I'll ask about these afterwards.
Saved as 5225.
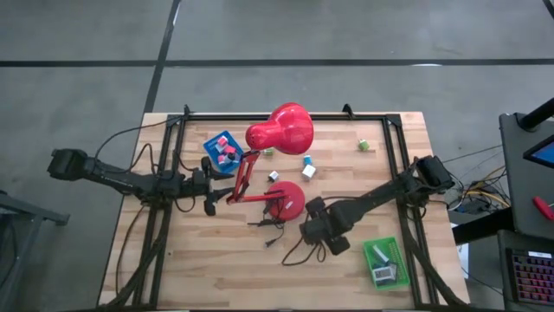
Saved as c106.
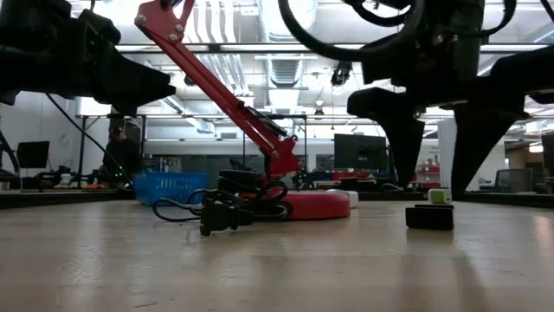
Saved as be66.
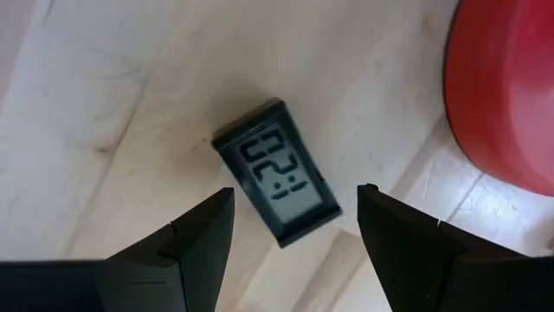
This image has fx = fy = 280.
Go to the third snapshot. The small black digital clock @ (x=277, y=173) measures 1.3 inches across.
